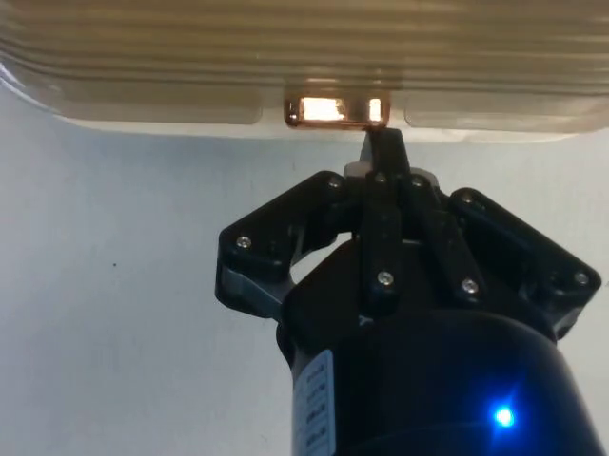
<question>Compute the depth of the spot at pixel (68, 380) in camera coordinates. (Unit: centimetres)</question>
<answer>Approx. 53.5 centimetres.</answer>
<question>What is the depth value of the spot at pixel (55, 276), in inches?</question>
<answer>Approx. 19.4 inches.</answer>
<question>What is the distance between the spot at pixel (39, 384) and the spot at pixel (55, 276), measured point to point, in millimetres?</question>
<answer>Approx. 115 millimetres.</answer>
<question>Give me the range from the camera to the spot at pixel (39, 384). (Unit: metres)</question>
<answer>Approx. 0.536 metres.</answer>
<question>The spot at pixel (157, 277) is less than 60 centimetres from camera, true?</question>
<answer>Yes.</answer>
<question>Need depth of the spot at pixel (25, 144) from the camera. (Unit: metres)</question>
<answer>Approx. 0.447 metres.</answer>
